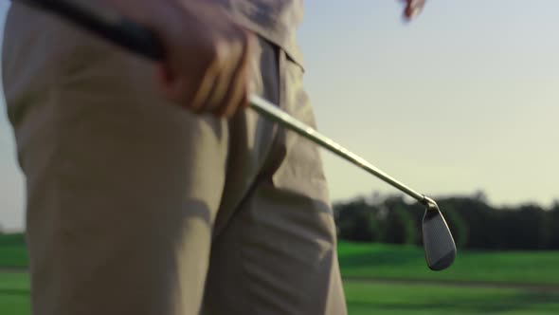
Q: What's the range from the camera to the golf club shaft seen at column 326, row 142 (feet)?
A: 5.3 ft.
